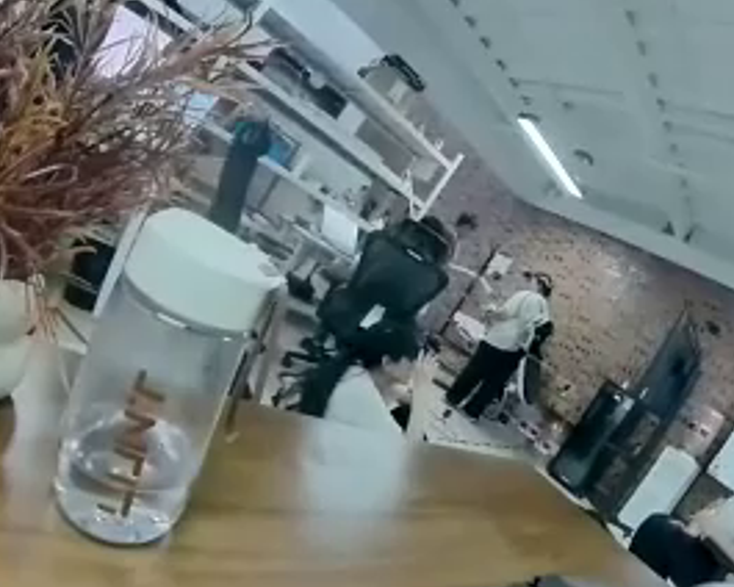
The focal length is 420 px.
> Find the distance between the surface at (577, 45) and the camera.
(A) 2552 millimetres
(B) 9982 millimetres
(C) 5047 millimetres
A
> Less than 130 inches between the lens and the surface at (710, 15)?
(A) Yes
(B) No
A
